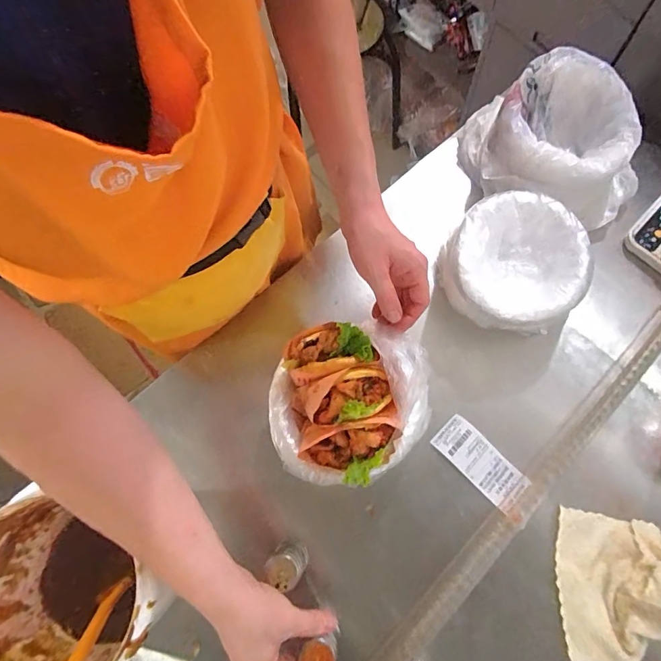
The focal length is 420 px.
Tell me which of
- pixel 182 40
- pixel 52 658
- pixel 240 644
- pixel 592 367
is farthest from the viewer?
pixel 592 367

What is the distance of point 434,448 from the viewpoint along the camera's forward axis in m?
0.56

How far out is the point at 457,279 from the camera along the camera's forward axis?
56.0 cm

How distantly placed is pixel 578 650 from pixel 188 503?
469 mm

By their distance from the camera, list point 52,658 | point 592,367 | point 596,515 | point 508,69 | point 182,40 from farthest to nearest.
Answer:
point 508,69 → point 592,367 → point 596,515 → point 52,658 → point 182,40

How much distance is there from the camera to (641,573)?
18.33 inches

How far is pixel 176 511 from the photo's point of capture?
39.2 cm

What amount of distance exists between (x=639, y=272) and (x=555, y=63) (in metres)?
0.34

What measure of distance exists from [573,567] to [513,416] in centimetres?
19.0

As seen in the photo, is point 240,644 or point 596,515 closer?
point 240,644

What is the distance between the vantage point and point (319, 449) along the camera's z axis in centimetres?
46.8

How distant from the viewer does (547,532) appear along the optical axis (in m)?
0.51

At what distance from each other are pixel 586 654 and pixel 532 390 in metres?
0.31

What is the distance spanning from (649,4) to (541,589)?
1.01 m

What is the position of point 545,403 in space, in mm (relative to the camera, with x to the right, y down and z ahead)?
(306, 104, 574)

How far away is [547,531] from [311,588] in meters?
0.31

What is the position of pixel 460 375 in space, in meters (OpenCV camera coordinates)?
(0.193, 0.066, 0.602)

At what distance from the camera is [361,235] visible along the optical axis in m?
0.43

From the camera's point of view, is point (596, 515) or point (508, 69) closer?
point (596, 515)

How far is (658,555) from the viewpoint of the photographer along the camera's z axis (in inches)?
18.32

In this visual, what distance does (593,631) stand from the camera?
46.5 centimetres

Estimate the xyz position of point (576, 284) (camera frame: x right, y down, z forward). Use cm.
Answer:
(31.5, -5.8, 51.3)

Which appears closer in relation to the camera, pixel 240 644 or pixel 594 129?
pixel 240 644
